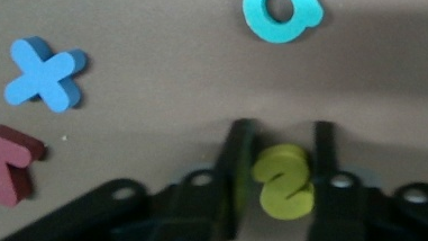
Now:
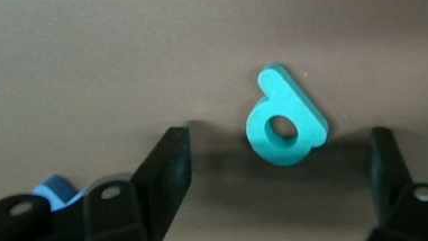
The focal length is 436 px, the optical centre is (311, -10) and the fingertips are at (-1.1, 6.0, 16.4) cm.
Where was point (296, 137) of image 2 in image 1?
[291, 18]
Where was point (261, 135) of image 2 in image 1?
[257, 10]
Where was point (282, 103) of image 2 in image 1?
out of view
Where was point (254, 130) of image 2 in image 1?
[252, 2]
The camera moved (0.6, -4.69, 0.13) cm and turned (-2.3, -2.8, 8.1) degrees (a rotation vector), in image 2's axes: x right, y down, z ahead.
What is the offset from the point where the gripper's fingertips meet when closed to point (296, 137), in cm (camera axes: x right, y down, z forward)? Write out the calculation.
Same point in image 1: (291, 18)
Lens distortion: small
Corrected for the turn = (291, 18) rotated by (2.3, 2.8, -8.1) degrees = (315, 2)
Parallax in y = 2 − 137 = -135 px
Pixels from centre = 2 − (-10) = 12 px
Depth = (focal length × move down − pixels from centre × move ahead) ÷ parallax = (436 × (-4.69) − 12 × 0.13) ÷ (-135) = (-2044.84 − 1.56) ÷ (-135) = -2046.4 ÷ (-135) = 15.2 cm
Right of the camera = (x − centre x) × depth ÷ focal length = (296 − 311) × 15.2 ÷ 436 = -0.5 cm
Down from the camera = (y − centre y) × depth ÷ focal length = (137 − (-10)) × 15.2 ÷ 436 = 5.1 cm
Offset = (right, down, depth) − fingertips = (-0.5, 5.1, 15.2) − (-1.1, 6.0, 16.4) = (0.6, -0.9, -1.2) cm
Between the fingers? maybe
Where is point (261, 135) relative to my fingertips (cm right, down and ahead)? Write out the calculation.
Same point in image 1: (257, 10)
Lens distortion: small
Corrected for the turn = (257, 10) rotated by (2.3, 2.8, -8.1) degrees = (281, -2)
Parallax in y = -2 − 135 = -137 px
Pixels from centre = -2 − (-10) = 8 px
Depth = (focal length × move down − pixels from centre × move ahead) ÷ parallax = (436 × (-4.69) − 8 × 0.13) ÷ (-137) = (-2044.84 − 1.04) ÷ (-137) = -2045.88 ÷ (-137) = 14.9 cm
Right of the camera = (x − centre x) × depth ÷ focal length = (261 − 311) × 14.9 ÷ 436 = -1.7 cm
Down from the camera = (y − centre y) × depth ÷ focal length = (135 − (-10)) × 14.9 ÷ 436 = 5.0 cm
Offset = (right, down, depth) − fingertips = (-1.7, 5.0, 14.9) − (-1.1, 6.0, 16.4) = (-0.6, -1.0, -1.5) cm
Between the fingers? maybe
